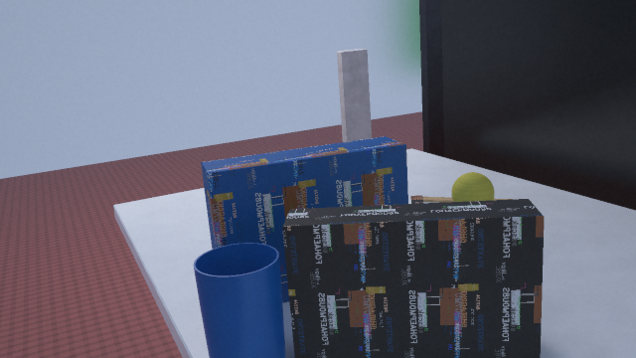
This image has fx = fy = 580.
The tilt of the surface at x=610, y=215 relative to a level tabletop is 0°.
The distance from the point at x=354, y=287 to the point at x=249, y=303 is 3.8 inches.
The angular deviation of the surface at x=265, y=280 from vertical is 1°.
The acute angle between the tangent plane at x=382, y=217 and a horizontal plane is 0°.
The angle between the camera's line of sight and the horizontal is 15°.
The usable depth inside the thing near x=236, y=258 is 4.1 inches.
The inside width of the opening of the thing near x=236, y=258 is 3.0 inches.
